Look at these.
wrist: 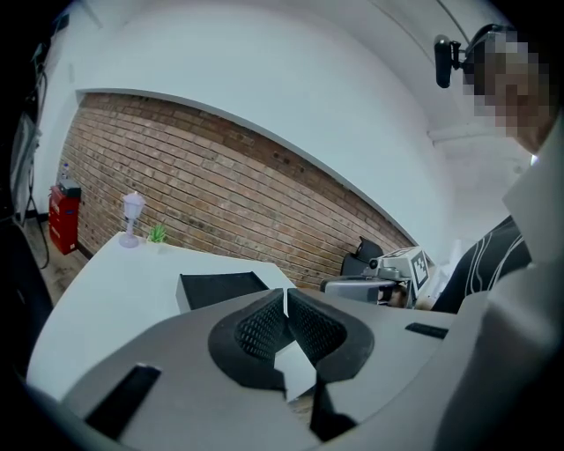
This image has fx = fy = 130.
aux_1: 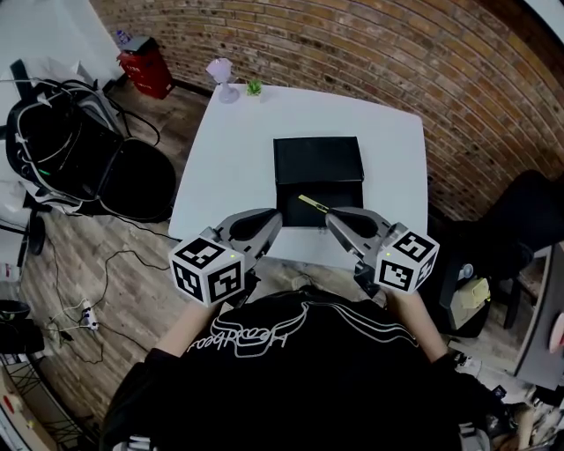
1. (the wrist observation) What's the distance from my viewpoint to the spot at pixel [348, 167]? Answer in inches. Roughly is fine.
29
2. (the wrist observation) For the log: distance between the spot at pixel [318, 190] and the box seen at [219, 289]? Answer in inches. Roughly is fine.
31
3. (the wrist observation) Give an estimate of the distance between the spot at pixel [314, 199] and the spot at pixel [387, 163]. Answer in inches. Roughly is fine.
26
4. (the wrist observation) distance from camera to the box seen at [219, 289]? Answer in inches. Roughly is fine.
12
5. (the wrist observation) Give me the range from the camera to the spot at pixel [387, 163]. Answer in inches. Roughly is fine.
32
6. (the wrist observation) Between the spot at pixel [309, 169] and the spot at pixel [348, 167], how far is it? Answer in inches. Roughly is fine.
9
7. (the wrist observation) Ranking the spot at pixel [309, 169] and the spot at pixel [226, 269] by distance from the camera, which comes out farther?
spot at pixel [309, 169]
